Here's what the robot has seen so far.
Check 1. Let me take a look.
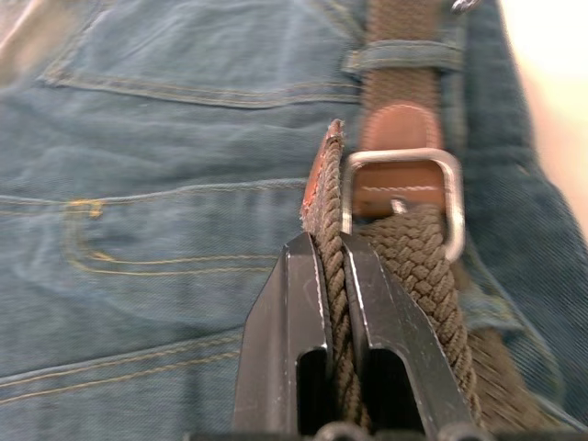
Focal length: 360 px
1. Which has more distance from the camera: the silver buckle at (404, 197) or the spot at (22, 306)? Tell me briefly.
Probably the spot at (22, 306).
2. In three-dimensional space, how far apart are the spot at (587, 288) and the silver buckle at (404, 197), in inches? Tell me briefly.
Approximately 2.4 inches.
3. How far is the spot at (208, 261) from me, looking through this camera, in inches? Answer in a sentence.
Its depth is about 5.6 inches.
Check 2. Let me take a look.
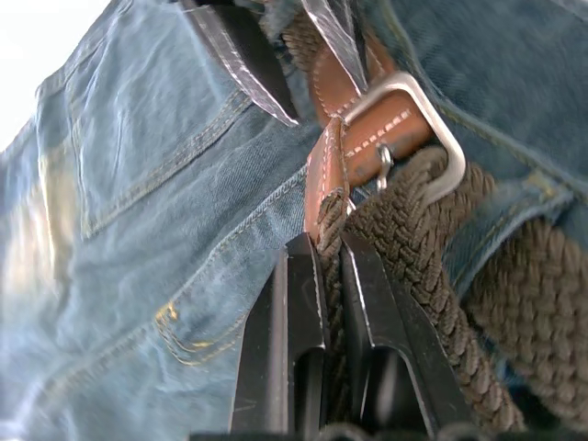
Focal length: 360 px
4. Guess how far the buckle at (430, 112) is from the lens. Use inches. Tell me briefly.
4.5 inches, roughly.
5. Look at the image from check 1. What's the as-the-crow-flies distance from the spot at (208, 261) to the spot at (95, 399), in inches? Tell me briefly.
Just about 2.6 inches.
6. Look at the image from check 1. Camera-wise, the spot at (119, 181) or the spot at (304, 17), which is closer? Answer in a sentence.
The spot at (119, 181) is closer to the camera.
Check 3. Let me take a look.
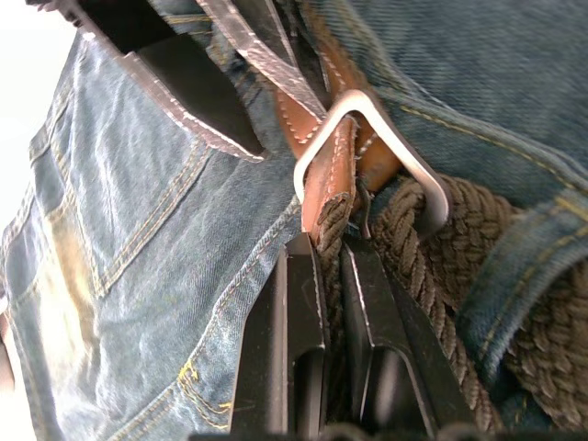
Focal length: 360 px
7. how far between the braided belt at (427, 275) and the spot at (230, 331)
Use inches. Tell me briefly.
About 3.7 inches.
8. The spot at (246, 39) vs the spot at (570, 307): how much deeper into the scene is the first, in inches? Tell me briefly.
Something like 0.9 inches.
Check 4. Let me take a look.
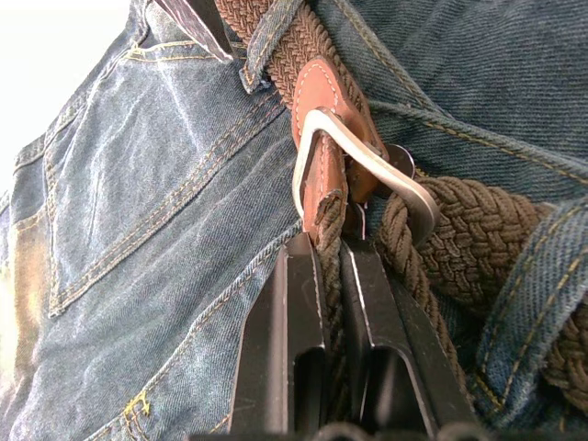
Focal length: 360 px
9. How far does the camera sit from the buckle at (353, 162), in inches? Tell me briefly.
Close to 3.3 inches.
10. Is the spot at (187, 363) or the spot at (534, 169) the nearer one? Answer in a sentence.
That would be the spot at (534, 169).
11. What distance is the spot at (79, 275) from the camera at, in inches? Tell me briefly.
Looks like 8.2 inches.
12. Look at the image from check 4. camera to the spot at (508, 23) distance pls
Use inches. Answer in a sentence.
I'd estimate 3.8 inches.
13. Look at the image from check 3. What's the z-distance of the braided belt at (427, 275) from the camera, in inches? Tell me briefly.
Around 3.2 inches.
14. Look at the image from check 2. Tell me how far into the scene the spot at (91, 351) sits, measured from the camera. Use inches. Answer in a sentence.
That's 8.9 inches.
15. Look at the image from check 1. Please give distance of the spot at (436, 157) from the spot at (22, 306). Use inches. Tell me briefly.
Looks like 6.8 inches.
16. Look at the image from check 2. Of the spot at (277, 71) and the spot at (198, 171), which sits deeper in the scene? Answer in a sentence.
It's the spot at (198, 171).
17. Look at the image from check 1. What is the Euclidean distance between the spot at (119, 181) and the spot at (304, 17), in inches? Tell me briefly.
Best guess: 5.4 inches.
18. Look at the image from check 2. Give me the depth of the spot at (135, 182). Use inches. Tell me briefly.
Roughly 8.8 inches from the viewpoint.
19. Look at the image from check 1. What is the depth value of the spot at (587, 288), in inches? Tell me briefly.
Maybe 4.3 inches.
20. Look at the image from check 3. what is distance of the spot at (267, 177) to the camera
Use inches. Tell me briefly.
Maybe 5.4 inches.
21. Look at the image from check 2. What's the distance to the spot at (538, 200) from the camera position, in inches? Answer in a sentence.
The camera is 4.0 inches from the spot at (538, 200).
